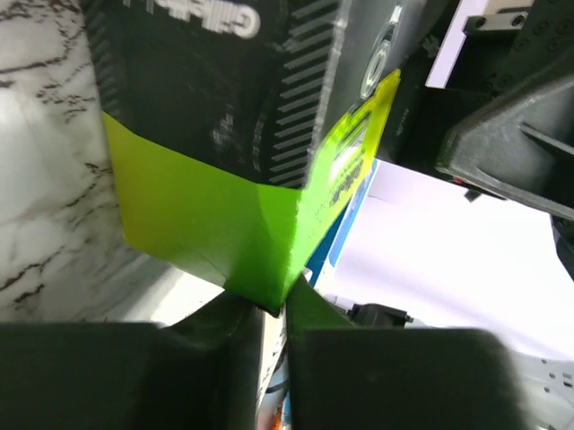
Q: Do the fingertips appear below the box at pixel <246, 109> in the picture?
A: yes
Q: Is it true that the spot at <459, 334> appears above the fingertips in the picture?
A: no
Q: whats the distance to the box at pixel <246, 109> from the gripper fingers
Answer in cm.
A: 9.3
